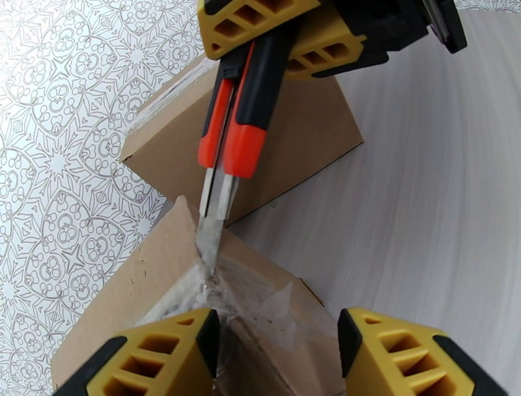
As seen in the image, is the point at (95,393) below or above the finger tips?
Below.
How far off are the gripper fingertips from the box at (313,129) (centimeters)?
~22.5 centimetres.
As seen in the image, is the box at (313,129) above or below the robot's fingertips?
Above.
